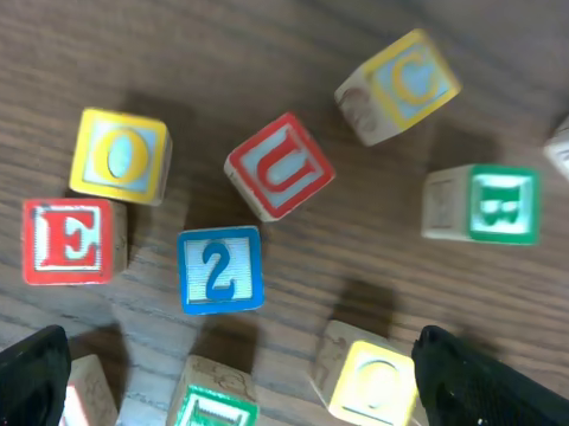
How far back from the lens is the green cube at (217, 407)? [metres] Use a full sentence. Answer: The range from the camera to the green cube at (217, 407) is 0.135m.
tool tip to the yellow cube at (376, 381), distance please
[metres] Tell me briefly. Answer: Distance from the fingertips to the yellow cube at (376, 381): 0.073m.
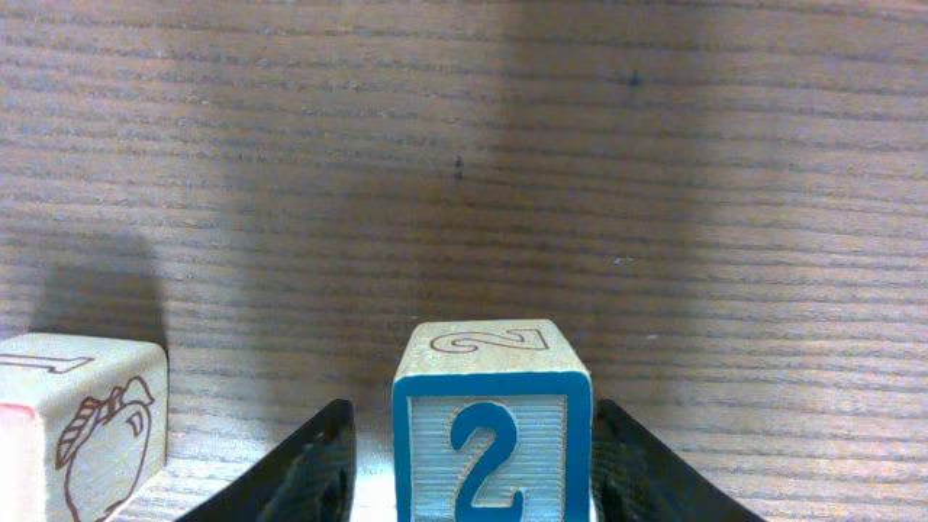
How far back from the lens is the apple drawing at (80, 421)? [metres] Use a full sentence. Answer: The range from the camera to the apple drawing at (80, 421) is 0.075m.
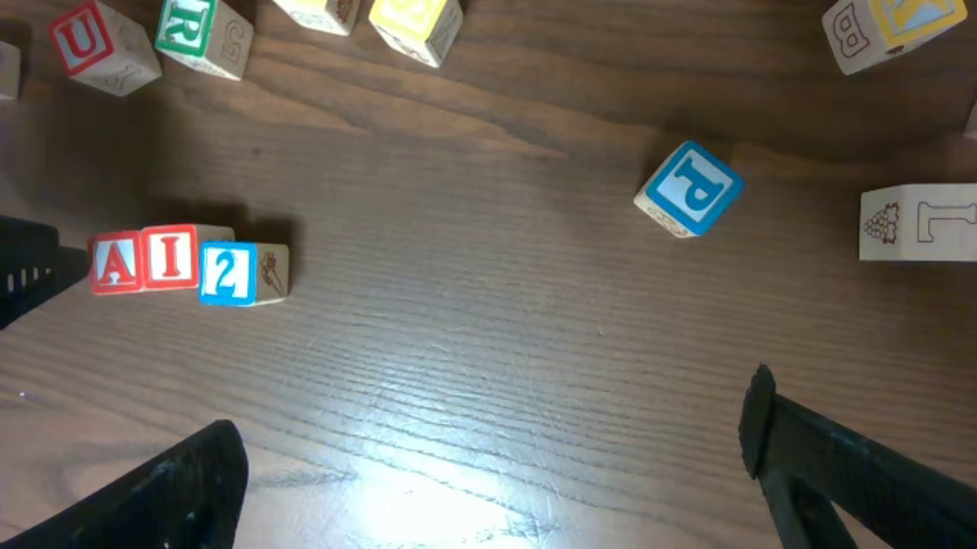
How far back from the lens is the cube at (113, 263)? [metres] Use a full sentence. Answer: The range from the camera to the cube at (113, 263) is 0.242m.
